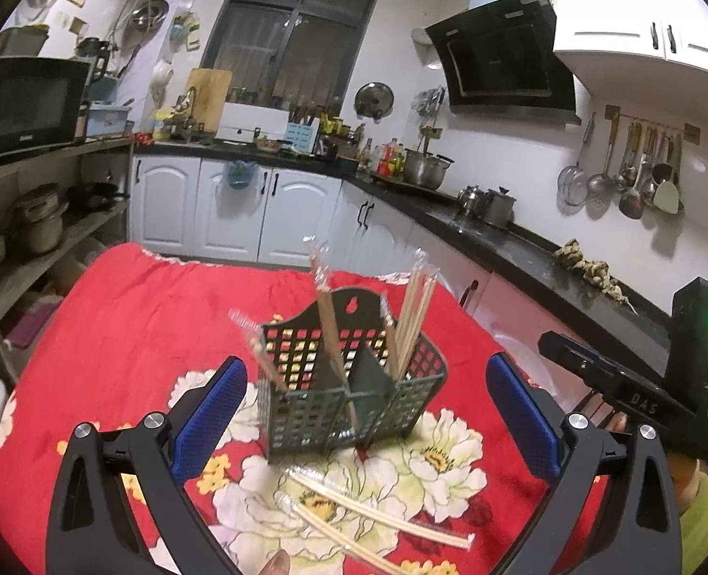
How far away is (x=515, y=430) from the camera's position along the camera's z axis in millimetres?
78

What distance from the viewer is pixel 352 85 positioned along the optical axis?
1.818 metres

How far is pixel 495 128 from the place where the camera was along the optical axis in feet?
4.100

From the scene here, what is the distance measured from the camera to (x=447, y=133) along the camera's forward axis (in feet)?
5.336

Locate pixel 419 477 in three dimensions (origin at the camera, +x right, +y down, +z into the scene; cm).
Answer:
(6.9, 20.8, 26.6)

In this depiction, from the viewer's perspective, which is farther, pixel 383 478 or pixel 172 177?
pixel 172 177

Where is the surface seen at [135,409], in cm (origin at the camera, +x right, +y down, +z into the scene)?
(-23.8, 13.4, 23.4)

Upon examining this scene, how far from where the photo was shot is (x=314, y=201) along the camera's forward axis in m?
1.639

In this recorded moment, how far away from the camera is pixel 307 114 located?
1864 mm

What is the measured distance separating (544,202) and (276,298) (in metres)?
1.126

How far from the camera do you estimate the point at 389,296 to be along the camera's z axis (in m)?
0.618

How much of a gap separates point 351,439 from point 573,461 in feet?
0.897

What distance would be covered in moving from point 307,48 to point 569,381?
8.153 feet

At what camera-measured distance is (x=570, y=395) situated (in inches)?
16.09

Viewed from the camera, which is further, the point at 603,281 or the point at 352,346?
the point at 603,281

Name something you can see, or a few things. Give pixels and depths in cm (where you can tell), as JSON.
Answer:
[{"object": "red floral cloth", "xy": [125, 334], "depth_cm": 31.2}, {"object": "black counter", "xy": [530, 248]}, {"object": "microwave", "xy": [30, 105]}, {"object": "dark green slotted utensil holder", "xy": [358, 396], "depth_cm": 24.3}]

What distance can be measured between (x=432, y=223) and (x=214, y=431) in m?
0.841

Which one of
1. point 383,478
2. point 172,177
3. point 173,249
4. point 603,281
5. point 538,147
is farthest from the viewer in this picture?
point 173,249
